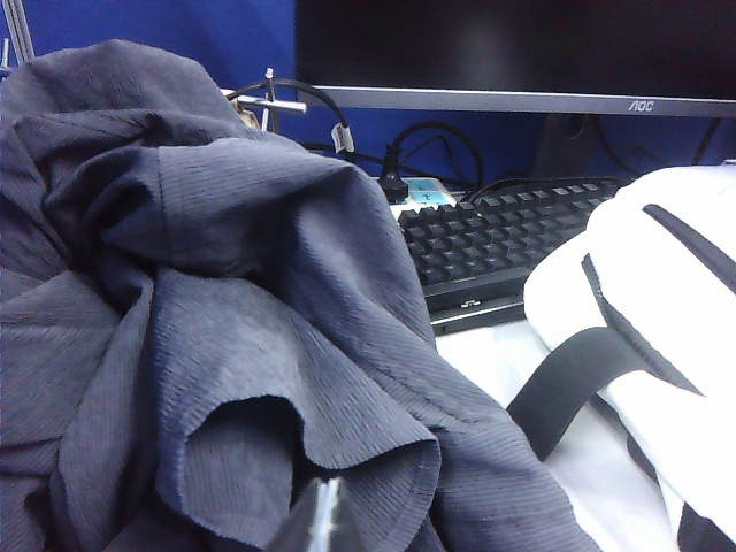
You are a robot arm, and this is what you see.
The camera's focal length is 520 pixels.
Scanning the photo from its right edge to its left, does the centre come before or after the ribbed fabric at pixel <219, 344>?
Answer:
before
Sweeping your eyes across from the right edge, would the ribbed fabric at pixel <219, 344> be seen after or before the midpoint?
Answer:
after
